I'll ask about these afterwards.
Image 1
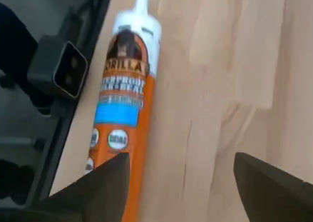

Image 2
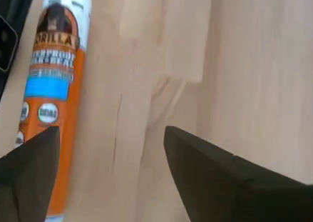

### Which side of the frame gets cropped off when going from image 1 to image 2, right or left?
left

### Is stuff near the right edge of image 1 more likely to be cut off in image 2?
no

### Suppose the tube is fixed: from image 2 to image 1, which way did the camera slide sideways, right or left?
left

